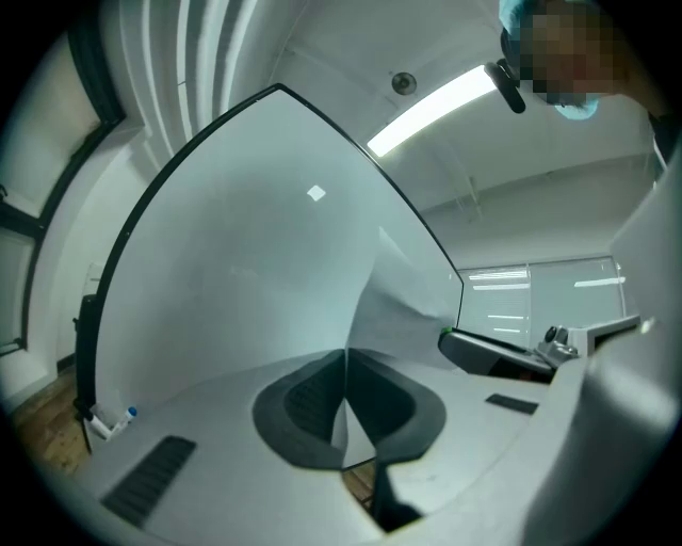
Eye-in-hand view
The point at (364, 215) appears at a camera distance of 36.8 centimetres.
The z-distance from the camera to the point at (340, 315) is 31.1 centimetres.
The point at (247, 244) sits 22.3 centimetres from the camera.
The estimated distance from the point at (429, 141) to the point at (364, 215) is 187.3 centimetres.
